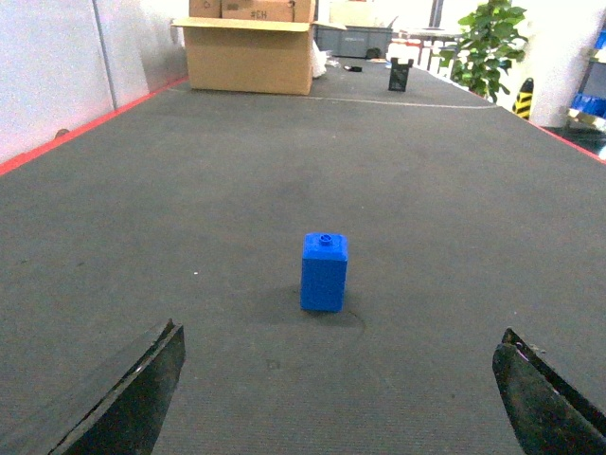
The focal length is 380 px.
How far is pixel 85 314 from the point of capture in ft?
1.301

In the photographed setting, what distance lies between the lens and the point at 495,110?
1.389 metres

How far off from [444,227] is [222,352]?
392 millimetres

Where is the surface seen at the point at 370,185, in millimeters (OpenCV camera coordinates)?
(114, -100, 731)

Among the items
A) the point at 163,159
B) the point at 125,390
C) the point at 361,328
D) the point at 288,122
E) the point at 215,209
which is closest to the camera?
the point at 125,390

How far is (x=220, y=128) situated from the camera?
1.025m

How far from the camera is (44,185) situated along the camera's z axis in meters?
0.671

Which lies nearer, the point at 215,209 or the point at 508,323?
the point at 508,323

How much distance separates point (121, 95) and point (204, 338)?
1106 millimetres

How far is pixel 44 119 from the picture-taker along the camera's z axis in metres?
0.874

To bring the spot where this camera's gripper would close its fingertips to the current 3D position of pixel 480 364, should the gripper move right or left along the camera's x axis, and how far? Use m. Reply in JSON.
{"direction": "right", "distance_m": 0.152}

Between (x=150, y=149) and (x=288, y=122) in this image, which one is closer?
(x=150, y=149)

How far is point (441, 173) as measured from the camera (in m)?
0.803

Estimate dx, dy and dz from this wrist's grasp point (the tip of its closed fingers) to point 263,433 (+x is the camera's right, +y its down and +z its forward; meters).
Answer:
(-0.045, 0.129, 0.194)

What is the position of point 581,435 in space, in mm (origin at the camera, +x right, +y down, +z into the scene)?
(52, 38, 72)

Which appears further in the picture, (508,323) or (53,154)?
(53,154)

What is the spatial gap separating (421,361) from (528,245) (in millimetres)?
309

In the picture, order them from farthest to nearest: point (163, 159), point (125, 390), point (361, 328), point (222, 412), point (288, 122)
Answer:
1. point (288, 122)
2. point (163, 159)
3. point (361, 328)
4. point (222, 412)
5. point (125, 390)

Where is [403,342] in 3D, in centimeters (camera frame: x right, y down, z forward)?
(9.2, 10.4, 37.9)

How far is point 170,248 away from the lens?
0.510 m

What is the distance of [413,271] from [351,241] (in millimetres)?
99

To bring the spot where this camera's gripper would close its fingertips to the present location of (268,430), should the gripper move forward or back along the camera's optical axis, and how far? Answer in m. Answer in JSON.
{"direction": "forward", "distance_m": 0.197}

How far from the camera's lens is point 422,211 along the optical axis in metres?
0.640

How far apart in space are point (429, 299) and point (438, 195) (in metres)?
0.317

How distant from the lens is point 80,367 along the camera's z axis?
0.339 meters

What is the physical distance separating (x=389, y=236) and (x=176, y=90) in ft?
3.991

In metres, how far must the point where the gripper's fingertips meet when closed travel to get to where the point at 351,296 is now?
0.341
